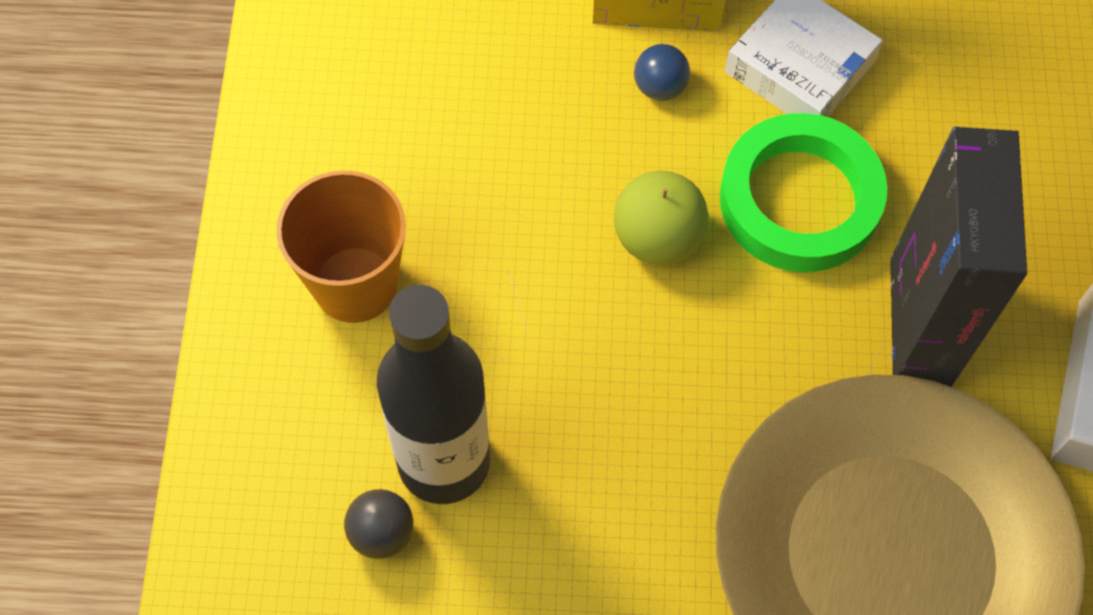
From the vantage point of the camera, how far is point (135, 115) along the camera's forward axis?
6.295 feet

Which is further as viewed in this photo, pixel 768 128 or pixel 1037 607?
pixel 768 128

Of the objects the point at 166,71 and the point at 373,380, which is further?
the point at 166,71

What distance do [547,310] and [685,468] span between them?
0.141m

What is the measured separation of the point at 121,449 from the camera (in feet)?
5.711

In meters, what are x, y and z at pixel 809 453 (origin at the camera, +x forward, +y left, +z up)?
(0.987, -0.167, -0.093)

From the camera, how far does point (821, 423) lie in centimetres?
98.9

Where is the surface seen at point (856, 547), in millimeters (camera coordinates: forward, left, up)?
(968, -193, -149)

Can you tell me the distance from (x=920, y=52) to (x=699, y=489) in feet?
1.220

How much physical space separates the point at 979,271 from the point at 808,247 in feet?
0.611

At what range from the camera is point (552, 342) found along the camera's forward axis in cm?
102.7

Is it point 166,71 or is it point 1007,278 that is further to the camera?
point 166,71

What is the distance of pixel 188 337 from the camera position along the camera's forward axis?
102.7 centimetres

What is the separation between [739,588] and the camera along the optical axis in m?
0.939

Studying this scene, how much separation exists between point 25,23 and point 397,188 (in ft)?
3.590

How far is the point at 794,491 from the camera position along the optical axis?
3.214ft

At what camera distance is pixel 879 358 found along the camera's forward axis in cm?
102.4
